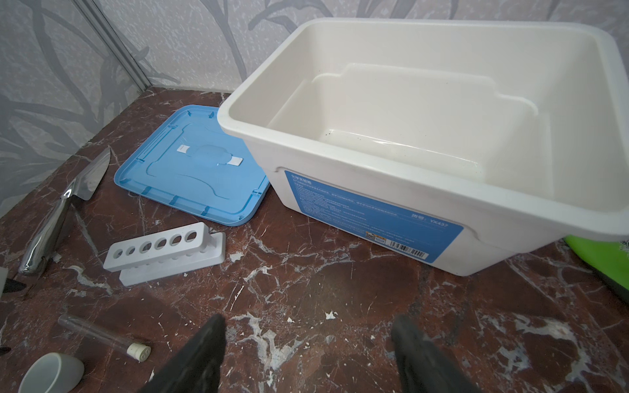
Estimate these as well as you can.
[request] To aim at the small white cup, where should the TCP go, across and up or down in mm? Return JSON. Use signs: + is right and down.
[reply] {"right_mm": -296, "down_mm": 205}
[request] Along the gripper's forward direction, how far do the fingertips have left to the small white cup in mm? Return JSON.
[reply] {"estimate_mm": 85}
